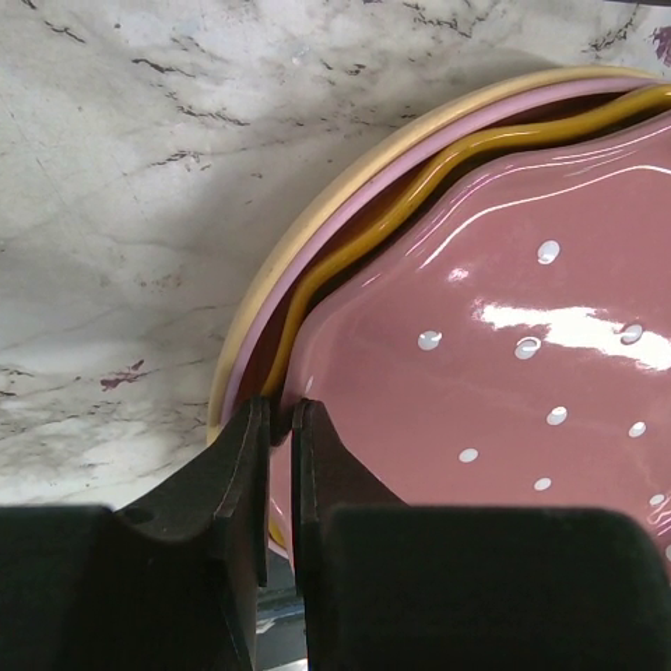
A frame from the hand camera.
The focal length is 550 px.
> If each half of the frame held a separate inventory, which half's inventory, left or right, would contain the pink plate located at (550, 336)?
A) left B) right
B
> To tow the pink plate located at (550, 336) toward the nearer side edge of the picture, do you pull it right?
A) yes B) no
A
